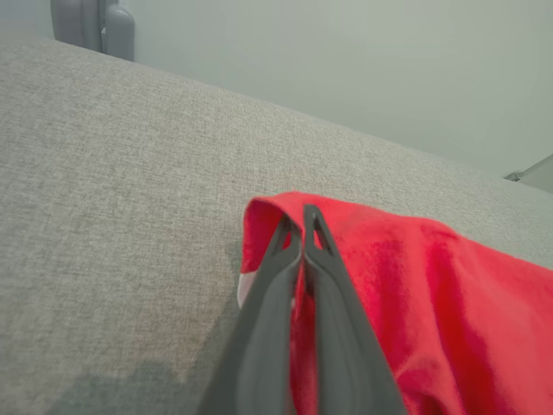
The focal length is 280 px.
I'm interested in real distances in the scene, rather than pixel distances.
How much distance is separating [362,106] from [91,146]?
0.488 metres

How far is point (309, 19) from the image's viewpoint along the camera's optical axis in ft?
1.299

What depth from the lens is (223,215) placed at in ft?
0.460

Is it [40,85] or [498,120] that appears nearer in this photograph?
[40,85]

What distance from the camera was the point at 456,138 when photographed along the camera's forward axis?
576 millimetres

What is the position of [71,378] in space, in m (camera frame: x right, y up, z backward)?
(-0.063, -0.053, -0.088)

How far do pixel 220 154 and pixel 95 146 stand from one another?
61 mm

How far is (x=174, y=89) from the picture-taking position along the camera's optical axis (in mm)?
185

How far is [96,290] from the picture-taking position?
0.103m

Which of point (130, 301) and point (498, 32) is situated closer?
point (130, 301)

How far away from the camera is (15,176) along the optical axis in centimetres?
11.6

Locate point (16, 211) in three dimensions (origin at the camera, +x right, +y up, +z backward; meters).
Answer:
(-0.099, -0.002, -0.108)

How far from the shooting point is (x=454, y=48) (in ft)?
1.378

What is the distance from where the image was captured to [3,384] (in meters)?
0.082

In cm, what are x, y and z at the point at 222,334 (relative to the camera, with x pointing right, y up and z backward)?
(-2.1, -4.9, -11.0)

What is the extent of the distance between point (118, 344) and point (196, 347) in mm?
26

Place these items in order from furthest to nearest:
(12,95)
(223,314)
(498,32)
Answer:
(498,32)
(12,95)
(223,314)

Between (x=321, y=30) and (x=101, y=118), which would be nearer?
(x=101, y=118)

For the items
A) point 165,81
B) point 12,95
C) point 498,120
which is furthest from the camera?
point 498,120

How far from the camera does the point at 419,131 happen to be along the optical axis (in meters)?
0.567

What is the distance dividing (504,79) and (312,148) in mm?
490

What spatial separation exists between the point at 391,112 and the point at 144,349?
0.559 meters

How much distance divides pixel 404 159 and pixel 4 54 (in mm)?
292
